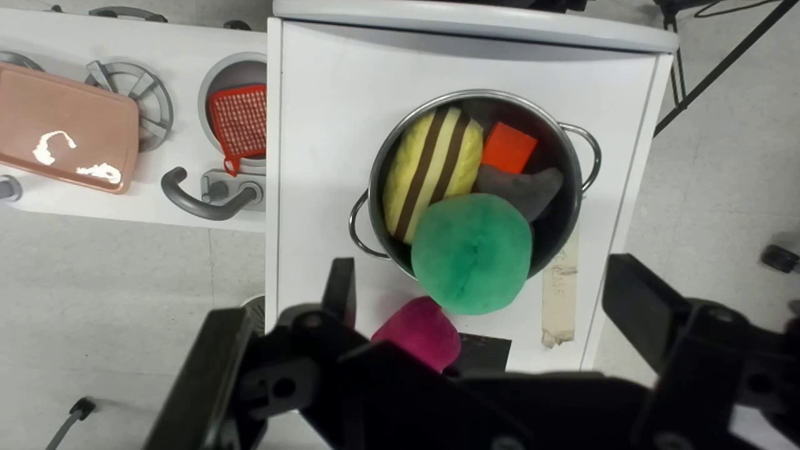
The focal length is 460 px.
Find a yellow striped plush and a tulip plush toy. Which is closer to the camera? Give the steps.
Yellow striped plush: pixel (431, 169), depth ≈ 26.7 cm
Tulip plush toy: pixel (420, 332), depth ≈ 30.7 cm
Compare the depths: 26.7 < 30.7
Answer: yellow striped plush
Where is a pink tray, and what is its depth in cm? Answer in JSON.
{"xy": [63, 125], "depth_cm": 66.1}
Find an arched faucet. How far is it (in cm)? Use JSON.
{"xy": [204, 208], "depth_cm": 55.9}
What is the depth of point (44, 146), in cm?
67.1
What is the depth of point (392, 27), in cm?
28.4
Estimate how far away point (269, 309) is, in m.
0.348
